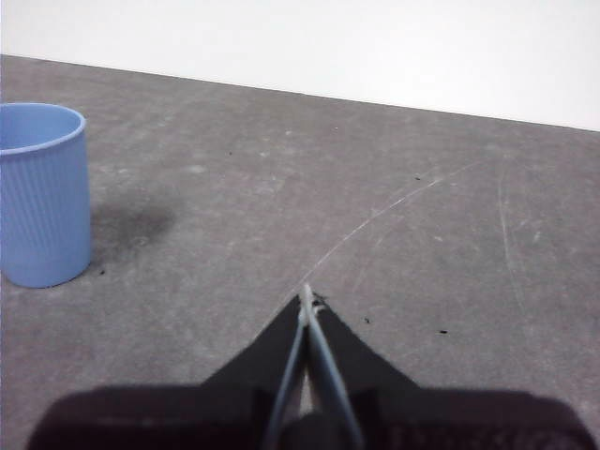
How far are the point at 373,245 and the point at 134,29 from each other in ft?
1.931

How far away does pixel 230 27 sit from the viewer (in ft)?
2.239

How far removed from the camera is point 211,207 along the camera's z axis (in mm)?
395

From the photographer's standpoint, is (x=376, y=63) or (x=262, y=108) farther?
(x=376, y=63)

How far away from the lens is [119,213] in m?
0.374

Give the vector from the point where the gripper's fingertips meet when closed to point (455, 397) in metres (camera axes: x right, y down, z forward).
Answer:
(0.020, -0.003, -0.076)

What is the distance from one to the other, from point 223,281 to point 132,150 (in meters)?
0.249

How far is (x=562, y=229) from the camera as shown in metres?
0.418

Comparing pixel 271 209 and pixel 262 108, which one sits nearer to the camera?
pixel 271 209

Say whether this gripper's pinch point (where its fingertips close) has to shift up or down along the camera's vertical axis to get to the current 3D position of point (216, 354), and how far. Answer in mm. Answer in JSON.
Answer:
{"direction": "down", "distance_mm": 54}

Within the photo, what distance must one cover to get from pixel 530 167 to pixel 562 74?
0.225 meters

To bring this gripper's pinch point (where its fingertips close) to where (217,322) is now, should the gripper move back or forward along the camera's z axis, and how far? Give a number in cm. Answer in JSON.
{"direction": "forward", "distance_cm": 14.6}

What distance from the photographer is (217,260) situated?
333mm

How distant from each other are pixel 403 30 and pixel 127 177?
46.9 cm

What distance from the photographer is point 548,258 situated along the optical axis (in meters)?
0.374

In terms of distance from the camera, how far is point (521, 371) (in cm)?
26.8

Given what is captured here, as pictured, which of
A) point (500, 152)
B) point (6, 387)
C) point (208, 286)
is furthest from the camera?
point (500, 152)

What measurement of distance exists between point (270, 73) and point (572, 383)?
615mm

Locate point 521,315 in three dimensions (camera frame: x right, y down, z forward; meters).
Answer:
(0.156, 0.067, 0.310)

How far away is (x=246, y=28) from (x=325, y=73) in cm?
14.5

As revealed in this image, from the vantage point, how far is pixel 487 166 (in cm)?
53.0

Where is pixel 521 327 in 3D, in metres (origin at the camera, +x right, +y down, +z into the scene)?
(0.151, 0.073, 0.300)

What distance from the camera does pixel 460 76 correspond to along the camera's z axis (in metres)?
0.676

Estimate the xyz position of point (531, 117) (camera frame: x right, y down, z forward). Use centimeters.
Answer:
(36.6, -17.4, 69.5)

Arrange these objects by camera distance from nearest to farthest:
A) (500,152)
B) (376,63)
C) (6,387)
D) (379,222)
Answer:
1. (6,387)
2. (379,222)
3. (500,152)
4. (376,63)

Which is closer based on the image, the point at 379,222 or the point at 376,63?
the point at 379,222

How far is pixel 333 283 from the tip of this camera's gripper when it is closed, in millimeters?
191
